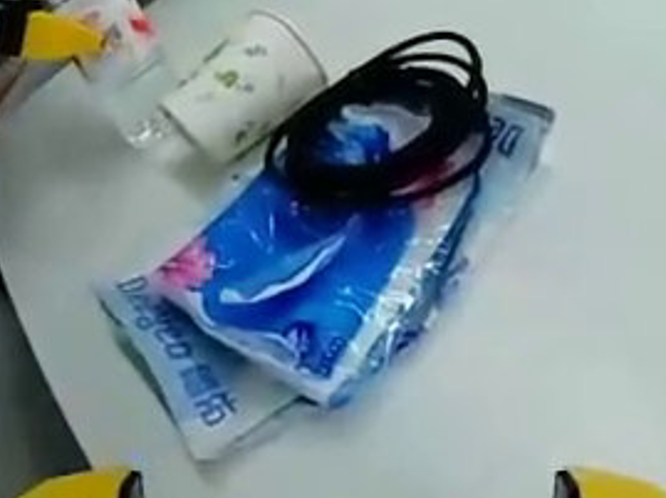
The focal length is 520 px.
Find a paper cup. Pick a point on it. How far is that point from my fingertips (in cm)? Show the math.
Where the fingertips would meet: at (376, 456), depth ≈ 12.8 cm
Paper cup: at (263, 73), depth ≈ 27.2 cm
Forward = object depth − fingertip depth = 27.2 − 12.8 = 14.4 cm
Right of the fingertips ≈ -4.9 cm
Down from the fingertips ≈ -14.8 cm
Distance = √(forward² + right² + down²) = √(14.4² + (-4.9)² + (-14.8)²) = 21.2 cm
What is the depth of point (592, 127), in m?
0.245
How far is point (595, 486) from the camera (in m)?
0.087
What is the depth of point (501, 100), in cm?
23.5
